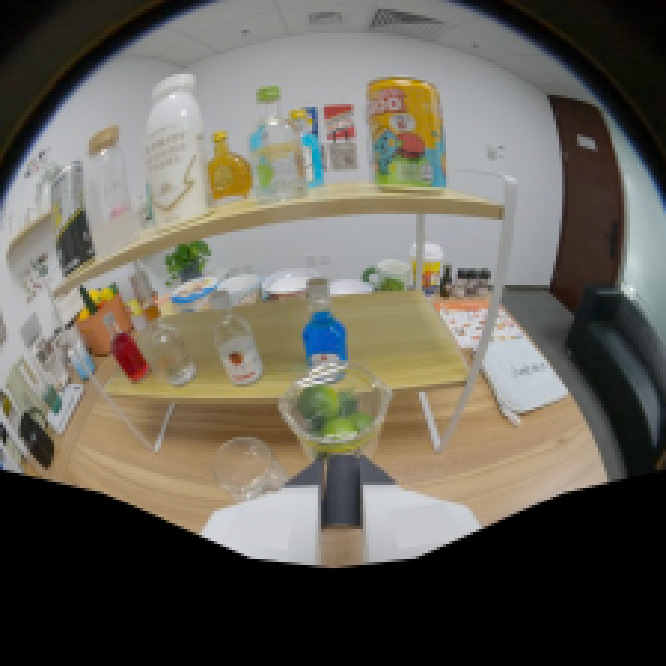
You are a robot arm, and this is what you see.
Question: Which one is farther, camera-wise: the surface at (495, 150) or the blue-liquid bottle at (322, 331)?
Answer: The farther one is the surface at (495, 150).

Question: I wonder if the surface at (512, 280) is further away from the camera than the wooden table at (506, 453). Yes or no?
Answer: Yes

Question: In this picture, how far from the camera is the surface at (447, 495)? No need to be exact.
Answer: 27 centimetres from the camera.

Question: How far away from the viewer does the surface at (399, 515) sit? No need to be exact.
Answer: The camera is 7 centimetres from the surface at (399, 515).

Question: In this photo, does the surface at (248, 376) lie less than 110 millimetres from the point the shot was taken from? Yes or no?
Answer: No

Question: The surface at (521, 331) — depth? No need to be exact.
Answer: 53 centimetres.

